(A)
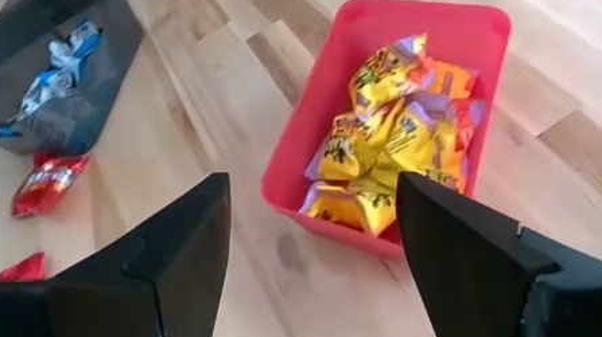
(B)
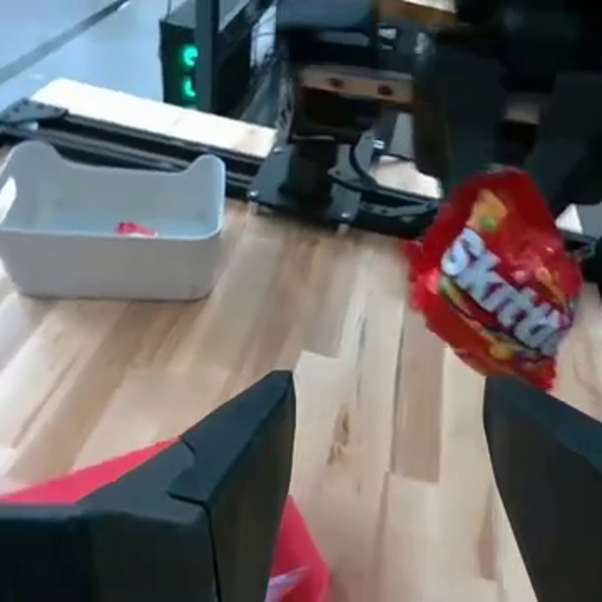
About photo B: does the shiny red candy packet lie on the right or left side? Right.
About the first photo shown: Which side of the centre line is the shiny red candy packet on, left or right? Left.
